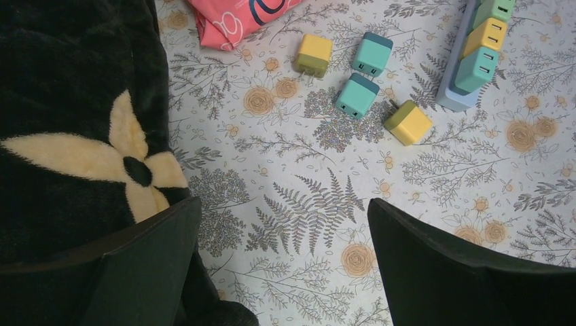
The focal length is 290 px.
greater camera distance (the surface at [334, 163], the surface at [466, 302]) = the surface at [334, 163]
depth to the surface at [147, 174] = 252 mm
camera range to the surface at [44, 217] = 181 mm
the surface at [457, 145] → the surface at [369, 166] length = 128 mm
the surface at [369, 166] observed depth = 381 mm
